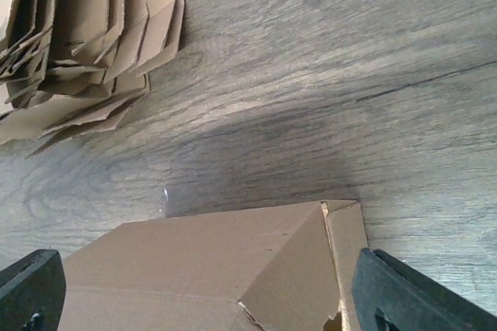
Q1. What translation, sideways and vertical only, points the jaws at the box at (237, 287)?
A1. right: 0.4 in, then down: 1.4 in

